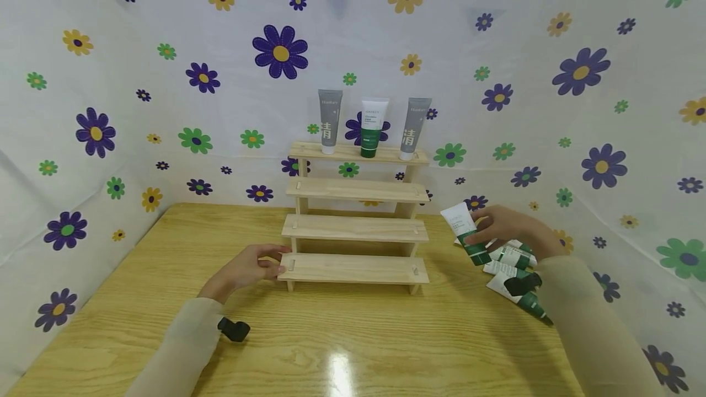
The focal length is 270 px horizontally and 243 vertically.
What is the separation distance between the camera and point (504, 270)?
60.6 centimetres

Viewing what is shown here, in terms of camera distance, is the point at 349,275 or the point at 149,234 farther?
the point at 149,234

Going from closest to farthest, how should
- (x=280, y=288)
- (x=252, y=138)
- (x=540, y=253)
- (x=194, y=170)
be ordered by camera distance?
(x=540, y=253) → (x=280, y=288) → (x=252, y=138) → (x=194, y=170)

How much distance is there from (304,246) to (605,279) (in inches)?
24.42

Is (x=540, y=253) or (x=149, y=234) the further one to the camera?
(x=149, y=234)

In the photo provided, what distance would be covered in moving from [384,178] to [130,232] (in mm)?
608

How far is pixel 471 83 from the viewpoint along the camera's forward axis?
538mm

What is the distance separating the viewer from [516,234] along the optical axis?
17.15 inches

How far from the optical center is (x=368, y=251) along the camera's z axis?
2.108ft

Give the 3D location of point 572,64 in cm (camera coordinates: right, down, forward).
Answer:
(42.0, -28.4, 51.8)

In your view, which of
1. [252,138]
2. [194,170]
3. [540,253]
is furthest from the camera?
[194,170]

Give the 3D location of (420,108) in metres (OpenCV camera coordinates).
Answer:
(0.127, -0.186, 0.505)

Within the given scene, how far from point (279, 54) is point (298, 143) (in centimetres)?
19.1

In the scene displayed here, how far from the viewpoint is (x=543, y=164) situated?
672mm

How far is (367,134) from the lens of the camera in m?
0.539

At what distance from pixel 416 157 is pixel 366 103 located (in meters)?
0.173

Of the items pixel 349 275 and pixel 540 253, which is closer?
pixel 540 253

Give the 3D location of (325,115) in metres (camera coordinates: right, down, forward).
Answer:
(-0.052, -0.179, 0.526)

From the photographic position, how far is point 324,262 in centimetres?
55.3

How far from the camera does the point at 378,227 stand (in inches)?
22.32

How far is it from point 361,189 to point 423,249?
24.1 centimetres

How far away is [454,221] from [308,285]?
1.077ft

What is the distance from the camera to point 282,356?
0.450 m
